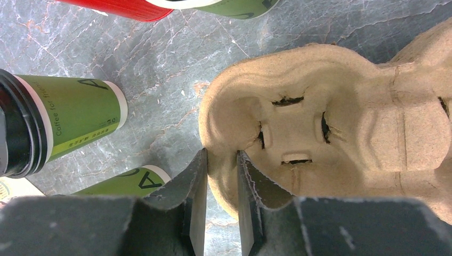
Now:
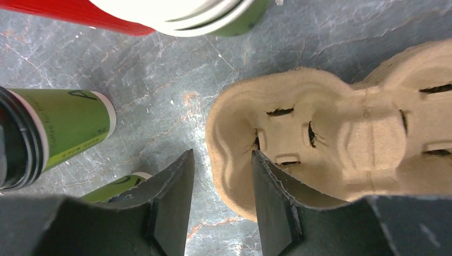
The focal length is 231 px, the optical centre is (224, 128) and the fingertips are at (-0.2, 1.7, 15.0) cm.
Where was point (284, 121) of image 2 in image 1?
[292, 112]
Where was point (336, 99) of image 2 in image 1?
[356, 81]
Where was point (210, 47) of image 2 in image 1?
[223, 32]
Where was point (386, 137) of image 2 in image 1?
[423, 129]
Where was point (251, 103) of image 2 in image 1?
[252, 88]
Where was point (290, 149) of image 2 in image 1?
[299, 145]
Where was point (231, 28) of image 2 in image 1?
[238, 2]
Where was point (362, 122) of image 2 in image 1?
[391, 109]
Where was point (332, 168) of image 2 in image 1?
[351, 168]
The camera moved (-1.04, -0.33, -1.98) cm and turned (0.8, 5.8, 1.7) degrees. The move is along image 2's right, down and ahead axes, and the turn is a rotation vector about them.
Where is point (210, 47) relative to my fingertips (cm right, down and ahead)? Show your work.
Same point in image 1: (223, 32)
Lens distortion: small
Corrected for the turn = (223, 32) rotated by (-0.8, -5.8, -1.7) degrees = (197, 36)
Parallax in x = 197 − 210 = -13 px
Pixels from centre = 197 − 224 = -27 px
Depth = (focal length × move right − pixels from centre × move ahead) ÷ parallax = (231 × (-1.04) − (-27) × (-1.98)) ÷ (-13) = (-240.24 − 53.46) ÷ (-13) = -293.7 ÷ (-13) = 22.6 cm
Right of the camera = (x − centre x) × depth ÷ focal length = (210 − 224) × 22.6 ÷ 231 = -1.4 cm
Down from the camera = (y − centre y) × depth ÷ focal length = (47 − 128) × 22.6 ÷ 231 = -7.9 cm
Offset = (right, down, depth) − fingertips = (-1.4, -7.9, 22.6) − (-0.2, 1.7, 15.0) = (-1.2, -9.6, 7.6) cm
Between the fingers? no
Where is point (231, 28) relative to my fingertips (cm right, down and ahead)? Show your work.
Same point in image 1: (238, 2)
Lens distortion: small
Corrected for the turn = (238, 2) rotated by (-0.8, -5.8, -1.7) degrees = (211, 6)
Parallax in y = 6 − 28 = -22 px
Pixels from centre = 6 − 128 = -122 px
Depth = (focal length × move down − pixels from centre × move ahead) ÷ parallax = (231 × (-0.33) − (-122) × (-1.98)) ÷ (-22) = (-76.23 − 241.56) ÷ (-22) = -317.79 ÷ (-22) = 14.4 cm
Right of the camera = (x − centre x) × depth ÷ focal length = (231 − 224) × 14.4 ÷ 231 = 0.4 cm
Down from the camera = (y − centre y) × depth ÷ focal length = (28 − 128) × 14.4 ÷ 231 = -6.2 cm
Offset = (right, down, depth) − fingertips = (0.4, -6.2, 14.4) − (-0.2, 1.7, 15.0) = (0.6, -7.9, -0.6) cm
Between the fingers? no
